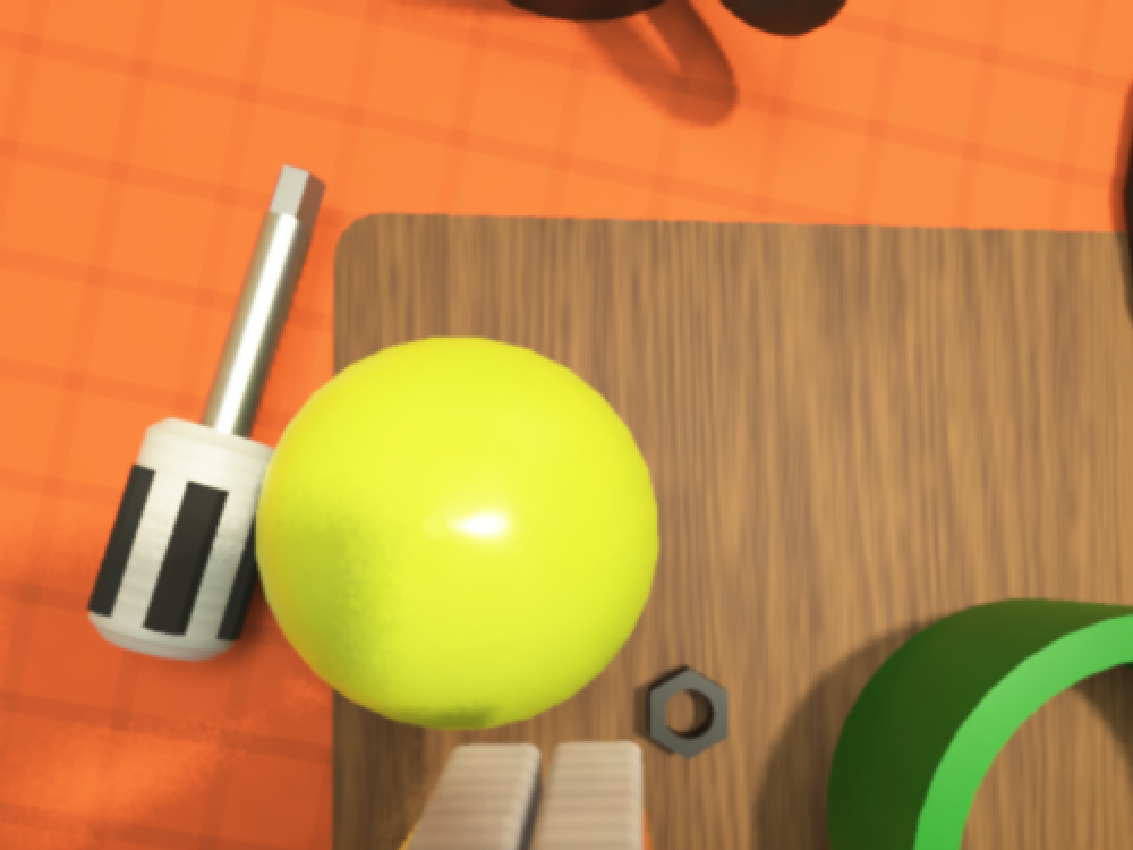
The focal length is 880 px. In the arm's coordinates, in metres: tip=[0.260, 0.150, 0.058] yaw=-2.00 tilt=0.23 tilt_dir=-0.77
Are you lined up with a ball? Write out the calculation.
Ball: pixel (456, 533)
Spot straight below the gripper: (562, 690)
Error right in the image ≈ -0.013 m
Error up in the image ≈ 0.031 m
Image right, in the arm's axes = (cos(yaw), sin(yaw)) = (cos(-2.00), sin(-2.00)) = (-0.416, -0.909)
Image up, in the arm's axes = (-sin(yaw), cos(yaw)) = (0.909, -0.416)
Move = error right × image right + error up × image up = -0.013 × (-0.416, -0.909) + 0.031 × (0.909, -0.416) = (0.034, -0.001) m
Target = tip + move = (0.260, 0.150) + (0.034, -0.001) = (0.294, 0.149) m
Distance to move = √(0.034² + (-0.001)²) = 0.034 m
Lined up (within 0.02 m)? 0.034 ≥ 0.02, so no
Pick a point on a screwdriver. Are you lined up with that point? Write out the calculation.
Screwdriver: pixel (207, 470)
Spot straight below the gripper: (562, 690)
Error right in the image ≈ -0.062 m
Error up in the image ≈ 0.045 m
Image right, in the arm's axes = (cos(yaw), sin(yaw)) = (cos(-2.00), sin(-2.00)) = (-0.416, -0.909)
Image up, in the arm's axes = (-sin(yaw), cos(yaw)) = (0.909, -0.416)
Move = error right × image right + error up × image up = -0.062 × (-0.416, -0.909) + 0.045 × (0.909, -0.416) = (0.067, 0.038) m
Target = tip + move = (0.260, 0.150) + (0.067, 0.038) = (0.327, 0.188) m
Distance to move = √(0.067² + 0.038²) = 0.077 m
Lined up (within 0.02 m)? 0.077 ≥ 0.02, so no
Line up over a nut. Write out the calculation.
Nut: pixel (705, 728)
Spot straight below the gripper: (562, 690)
Error right in the image ≈ 0.029 m
Error up in the image ≈ -0.008 m
Image right, in the arm's axes = (cos(yaw), sin(yaw)) = (cos(-2.00), sin(-2.00)) = (-0.416, -0.909)
Image up, in the arm's axes = (-sin(yaw), cos(yaw)) = (0.909, -0.416)
Move = error right × image right + error up × image up = 0.029 × (-0.416, -0.909) + (-0.008) × (0.909, -0.416) = (-0.019, -0.023) m
Target = tip + move = (0.260, 0.150) + (-0.019, -0.023) = (0.241, 0.127) m
Distance to move = √((-0.019)² + (-0.023)²) = 0.030 m
Lined up before moving (within 0.02 m)? 0.030 ≥ 0.02, so no
